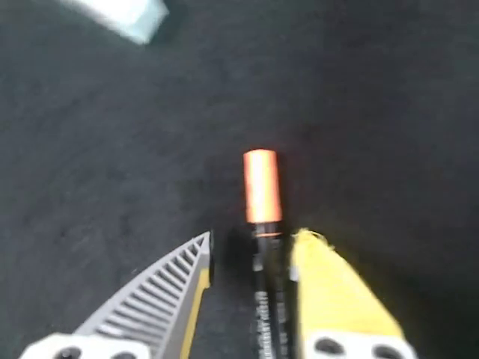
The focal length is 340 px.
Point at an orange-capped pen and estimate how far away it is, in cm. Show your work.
Location: (262, 188)
Edge pixels: (253, 255), (282, 253)
Size in pixels = sqrt((282 - 253)^2 + (255 - 253)^2) = 29 px
True size ≈ 1.0 cm
Distance = focal length * true size / size in pixels = 340 * 1.0 / 29 = 11.7 cm
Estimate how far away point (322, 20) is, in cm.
13.4
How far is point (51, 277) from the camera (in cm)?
14.2
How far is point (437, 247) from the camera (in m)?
0.125
